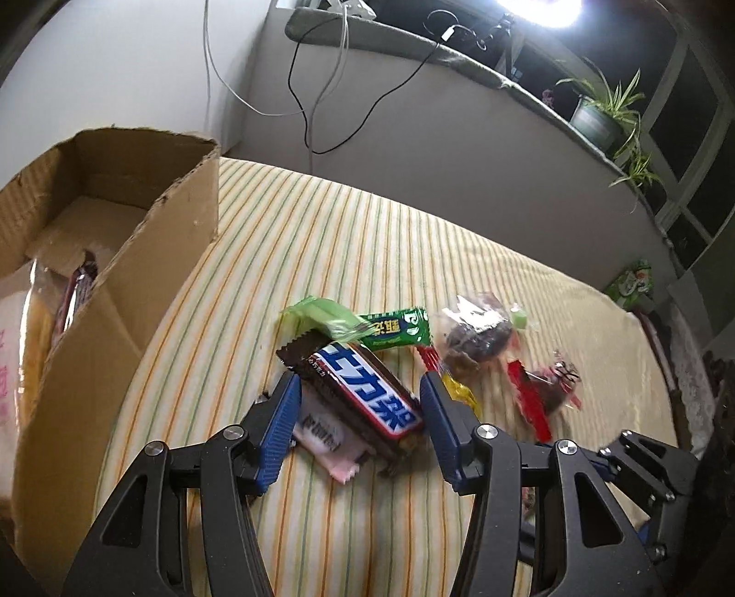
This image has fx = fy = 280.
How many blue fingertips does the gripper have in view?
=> Two
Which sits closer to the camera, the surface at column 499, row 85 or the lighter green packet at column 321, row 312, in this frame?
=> lighter green packet at column 321, row 312
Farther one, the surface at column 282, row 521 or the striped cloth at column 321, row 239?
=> striped cloth at column 321, row 239
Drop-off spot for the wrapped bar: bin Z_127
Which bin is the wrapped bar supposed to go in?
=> Bin Z_127
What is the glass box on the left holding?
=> It's a cardboard box, not glass; it holds wrapped packets.
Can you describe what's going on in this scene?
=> A gripper is reaching over a pile of wrapped snacks on a striped cloth, with its jaws on either side of a dark-wrapped bar. An open cardboard box with more packets sits to the left. Behind are a pale wall, hanging cables and a ledge by dark windows with a plant on it.
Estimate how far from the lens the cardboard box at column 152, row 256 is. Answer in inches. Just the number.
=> 3.5
